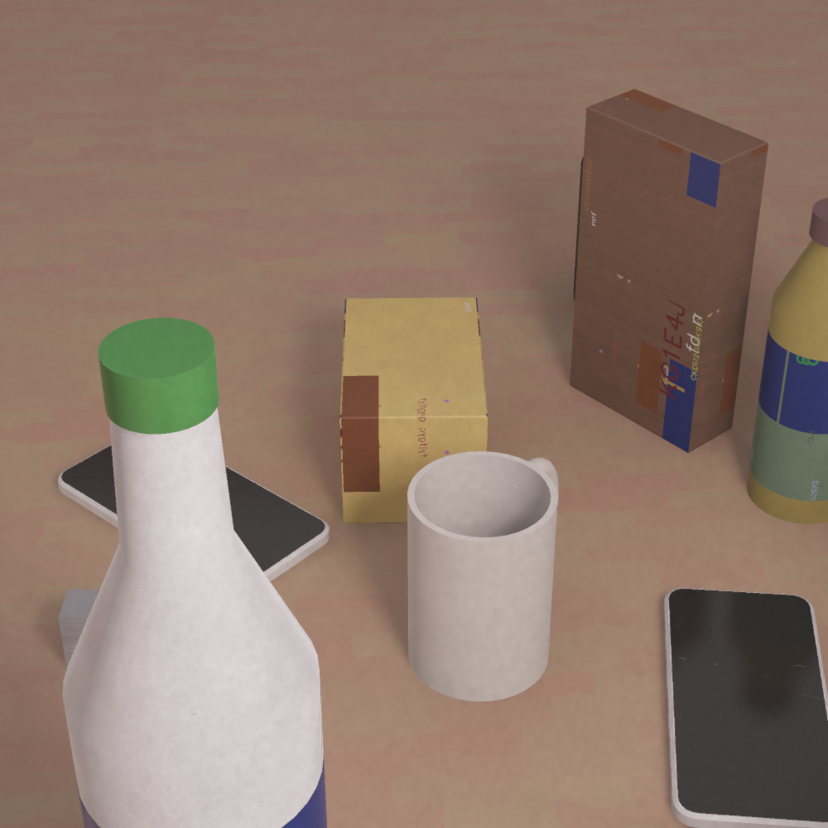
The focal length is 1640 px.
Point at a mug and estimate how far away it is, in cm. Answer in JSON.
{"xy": [481, 580], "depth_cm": 70.2}
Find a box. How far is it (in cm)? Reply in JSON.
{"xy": [664, 265], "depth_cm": 85.9}
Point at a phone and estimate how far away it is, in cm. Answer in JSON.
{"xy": [745, 710], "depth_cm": 72.5}
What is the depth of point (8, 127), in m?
1.260
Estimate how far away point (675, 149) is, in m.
0.822
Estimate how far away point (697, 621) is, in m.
0.774
